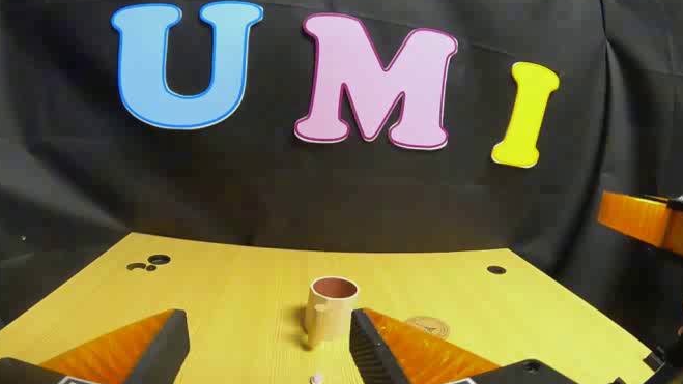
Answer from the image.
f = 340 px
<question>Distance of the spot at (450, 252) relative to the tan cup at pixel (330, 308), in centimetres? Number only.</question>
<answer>54.5</answer>
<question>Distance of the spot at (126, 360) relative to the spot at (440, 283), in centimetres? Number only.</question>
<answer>71.6</answer>
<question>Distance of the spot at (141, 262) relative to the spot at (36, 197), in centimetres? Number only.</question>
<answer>33.7</answer>
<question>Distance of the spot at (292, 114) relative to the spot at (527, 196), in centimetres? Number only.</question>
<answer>70.0</answer>
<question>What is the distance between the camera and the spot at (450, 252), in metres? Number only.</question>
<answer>0.893</answer>
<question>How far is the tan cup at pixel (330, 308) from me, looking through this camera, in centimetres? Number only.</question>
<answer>45.3</answer>
